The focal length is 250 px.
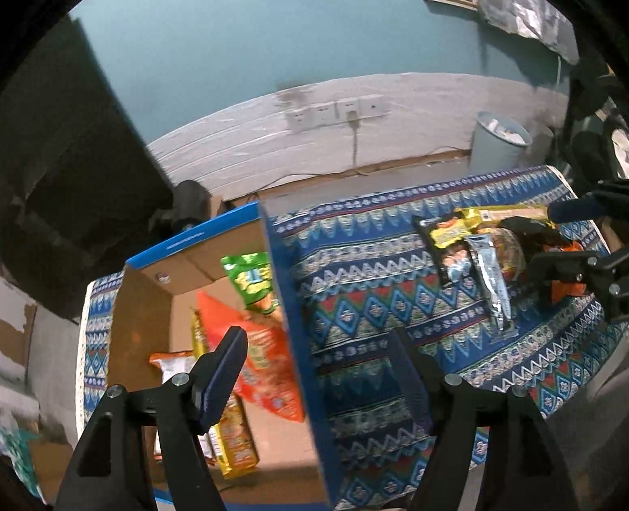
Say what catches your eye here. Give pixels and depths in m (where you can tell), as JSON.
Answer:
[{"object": "cardboard box", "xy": [285, 299]}, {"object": "green bag", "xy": [253, 279], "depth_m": 0.279}, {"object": "white packet", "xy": [172, 368]}, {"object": "yellow bar", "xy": [233, 436], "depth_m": 0.203}, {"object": "patterned cloth", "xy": [358, 299], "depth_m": 0.292}, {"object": "orange bag", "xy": [269, 364], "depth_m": 0.173}]

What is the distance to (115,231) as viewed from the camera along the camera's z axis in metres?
0.525

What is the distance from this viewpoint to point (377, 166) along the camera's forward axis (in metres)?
0.958

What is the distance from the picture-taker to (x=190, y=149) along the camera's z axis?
74.9cm

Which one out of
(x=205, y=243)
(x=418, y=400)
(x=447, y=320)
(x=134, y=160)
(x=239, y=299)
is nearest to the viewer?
(x=418, y=400)

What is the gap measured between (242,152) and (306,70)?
37.1 centimetres

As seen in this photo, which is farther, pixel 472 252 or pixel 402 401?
pixel 472 252

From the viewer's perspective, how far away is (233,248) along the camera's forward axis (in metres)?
0.318

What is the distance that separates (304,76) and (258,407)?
829 millimetres

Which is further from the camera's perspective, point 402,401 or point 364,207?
point 364,207

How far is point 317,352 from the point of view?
270mm

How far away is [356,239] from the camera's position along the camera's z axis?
345mm

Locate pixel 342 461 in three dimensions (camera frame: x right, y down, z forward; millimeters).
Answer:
(29, 216, 193)

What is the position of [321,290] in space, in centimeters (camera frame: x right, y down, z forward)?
(0.9, 4.4, 30.7)

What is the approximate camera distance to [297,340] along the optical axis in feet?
0.670

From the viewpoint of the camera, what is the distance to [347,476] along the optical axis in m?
0.181

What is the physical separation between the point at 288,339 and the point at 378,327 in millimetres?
136

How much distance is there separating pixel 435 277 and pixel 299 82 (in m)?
0.694
